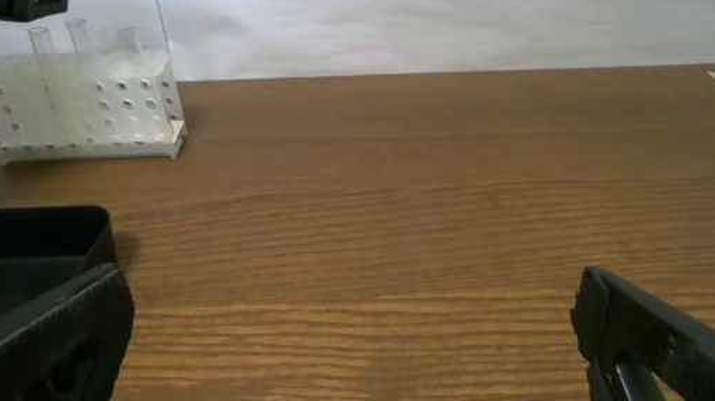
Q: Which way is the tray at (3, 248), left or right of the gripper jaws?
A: left
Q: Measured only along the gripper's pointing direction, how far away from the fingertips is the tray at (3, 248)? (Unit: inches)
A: 6.0
